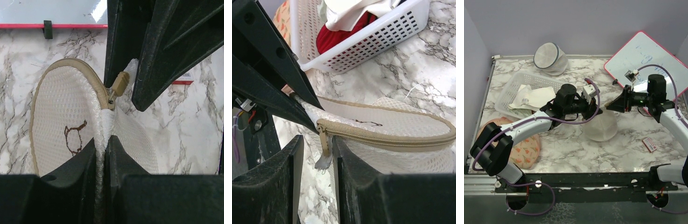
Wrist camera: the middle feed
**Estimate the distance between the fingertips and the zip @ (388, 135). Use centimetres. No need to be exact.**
5 centimeters.

